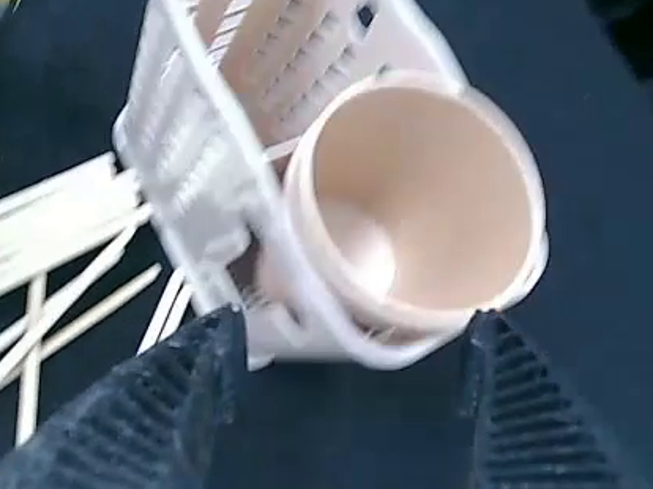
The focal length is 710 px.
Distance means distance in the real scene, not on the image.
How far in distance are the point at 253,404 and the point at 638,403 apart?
244 millimetres

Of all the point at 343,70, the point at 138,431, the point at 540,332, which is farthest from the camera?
the point at 540,332

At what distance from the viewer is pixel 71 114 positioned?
33.8 cm

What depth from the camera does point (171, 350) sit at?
0.382 ft

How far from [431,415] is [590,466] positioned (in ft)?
0.951

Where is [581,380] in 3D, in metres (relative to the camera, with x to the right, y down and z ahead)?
(0.149, 0.080, 0.434)

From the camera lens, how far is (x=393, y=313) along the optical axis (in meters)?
0.210

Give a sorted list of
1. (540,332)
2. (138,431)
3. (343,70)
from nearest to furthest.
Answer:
(138,431)
(343,70)
(540,332)

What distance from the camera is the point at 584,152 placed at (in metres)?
0.467

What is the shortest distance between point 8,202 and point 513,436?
0.283 meters

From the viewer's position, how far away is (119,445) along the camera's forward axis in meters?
0.096

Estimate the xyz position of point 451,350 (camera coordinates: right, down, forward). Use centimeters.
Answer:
(6.6, 5.6, 38.7)

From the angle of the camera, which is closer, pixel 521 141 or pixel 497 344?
pixel 497 344

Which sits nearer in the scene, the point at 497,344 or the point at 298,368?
the point at 497,344

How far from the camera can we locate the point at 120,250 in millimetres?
336

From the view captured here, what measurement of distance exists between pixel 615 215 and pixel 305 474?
261 mm

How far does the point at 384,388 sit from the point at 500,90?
0.669 feet

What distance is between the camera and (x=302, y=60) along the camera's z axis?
32.8cm

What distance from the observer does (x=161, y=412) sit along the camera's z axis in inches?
4.06

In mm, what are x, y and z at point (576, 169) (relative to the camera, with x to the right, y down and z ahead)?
(158, -48, 462)

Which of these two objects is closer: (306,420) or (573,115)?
(306,420)

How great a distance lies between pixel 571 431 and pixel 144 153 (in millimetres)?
252

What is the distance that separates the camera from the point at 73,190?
33.0cm
